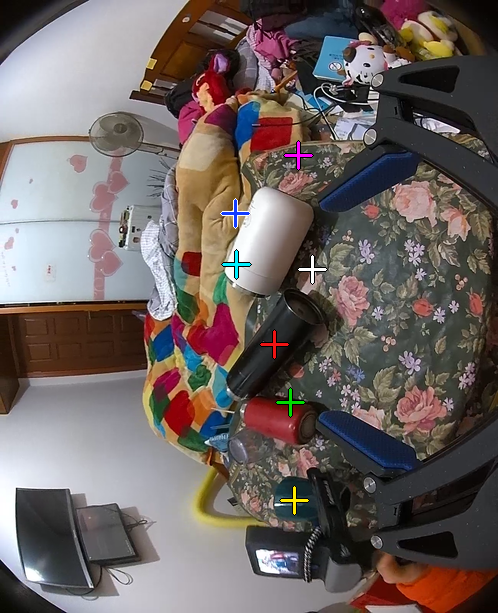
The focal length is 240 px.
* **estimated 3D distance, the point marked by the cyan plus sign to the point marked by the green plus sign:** 20.8 cm
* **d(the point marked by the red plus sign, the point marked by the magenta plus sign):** 34.3 cm
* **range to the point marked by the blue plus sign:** 57.2 cm
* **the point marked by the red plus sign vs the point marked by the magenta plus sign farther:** The point marked by the magenta plus sign
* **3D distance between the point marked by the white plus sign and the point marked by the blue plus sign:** 35.0 cm
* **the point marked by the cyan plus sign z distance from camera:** 30.5 cm
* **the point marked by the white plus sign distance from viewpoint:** 31.4 cm
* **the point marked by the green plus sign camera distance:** 32.3 cm
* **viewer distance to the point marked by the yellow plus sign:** 22.9 cm
